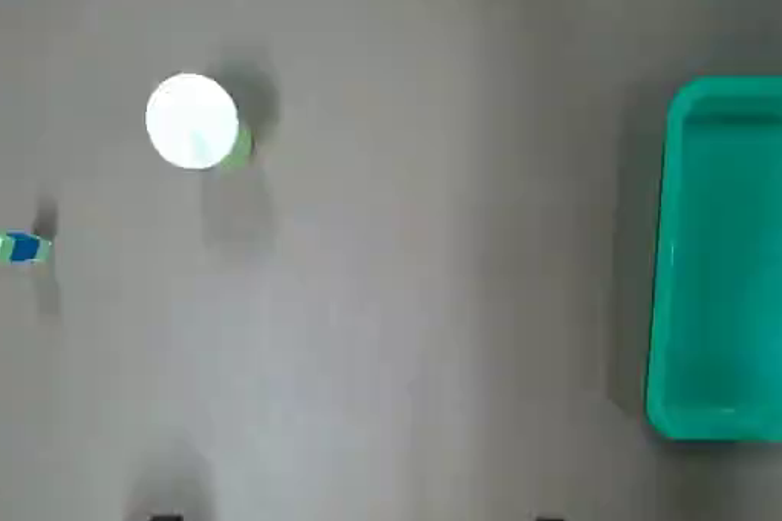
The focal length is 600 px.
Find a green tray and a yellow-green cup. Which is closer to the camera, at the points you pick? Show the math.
Green tray: pixel (768, 256), depth ≈ 54.5 cm
Yellow-green cup: pixel (193, 120), depth ≈ 48.1 cm
Depths: 48.1 < 54.5
Closer to the camera: yellow-green cup
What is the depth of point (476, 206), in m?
0.56
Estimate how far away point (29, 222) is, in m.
0.58
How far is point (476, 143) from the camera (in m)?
0.56
